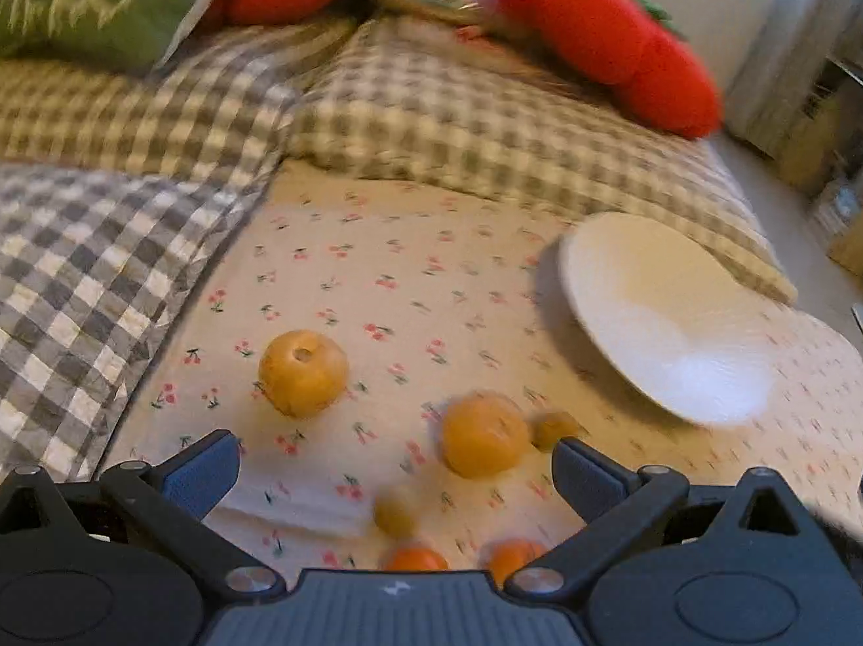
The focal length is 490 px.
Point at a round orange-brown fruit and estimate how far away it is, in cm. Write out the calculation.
Pixel: (303, 372)
Edge pixels: (269, 398), (336, 344)
Apparent size = √((336 − 269)² + (398 − 344)²) = 86 px
Real size ≈ 4.9 cm
Distance from the camera = focal length × real size / apparent size = 490 × 4.9 / 86 = 27.9 cm
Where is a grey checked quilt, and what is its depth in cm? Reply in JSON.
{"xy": [390, 109], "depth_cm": 40.0}
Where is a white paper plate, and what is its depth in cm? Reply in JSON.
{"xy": [673, 322], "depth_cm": 38.3}
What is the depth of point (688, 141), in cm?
51.8
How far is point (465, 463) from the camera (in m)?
0.262
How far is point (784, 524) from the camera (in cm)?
6.4
